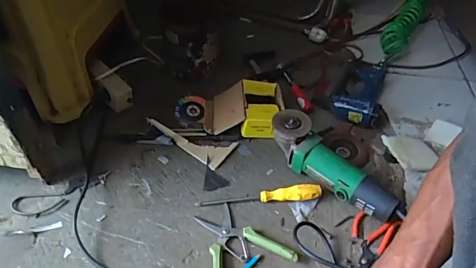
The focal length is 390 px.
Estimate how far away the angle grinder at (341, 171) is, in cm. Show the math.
Opposite edges: (272, 118), (386, 221)
True span across the view ≈ 28.0 cm
Apparent span = sqrt((386 - 272)^2 + (221 - 118)^2) = 154 px
Distance from the camera = focal length * true span / apparent span = 390 * 28.0 / 154 = 70.9 cm
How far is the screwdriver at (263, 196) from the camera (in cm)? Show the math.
Opposite edges: (195, 204), (321, 190)
True span across the view ≈ 22.7 cm
Apparent span = sqrt((321 - 195)^2 + (204 - 190)^2) = 127 px
Distance from the camera = focal length * true span / apparent span = 390 * 22.7 / 127 = 69.7 cm
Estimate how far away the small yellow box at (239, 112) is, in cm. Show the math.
Opposite edges: (205, 108), (284, 108)
True span across the view ≈ 16.7 cm
Apparent span = 284 - 205 = 79 px
Distance from the camera = focal length * true span / apparent span = 390 * 16.7 / 79 = 82.4 cm
